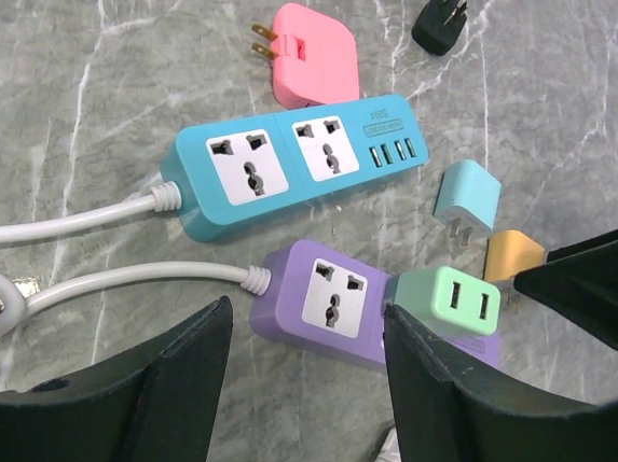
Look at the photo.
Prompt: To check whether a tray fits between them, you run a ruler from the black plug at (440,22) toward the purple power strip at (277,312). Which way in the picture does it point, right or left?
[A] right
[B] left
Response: B

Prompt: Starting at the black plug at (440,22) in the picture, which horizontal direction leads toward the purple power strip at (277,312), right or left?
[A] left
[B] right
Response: A

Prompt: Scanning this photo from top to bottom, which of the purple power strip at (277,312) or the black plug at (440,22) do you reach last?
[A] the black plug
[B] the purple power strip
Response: B

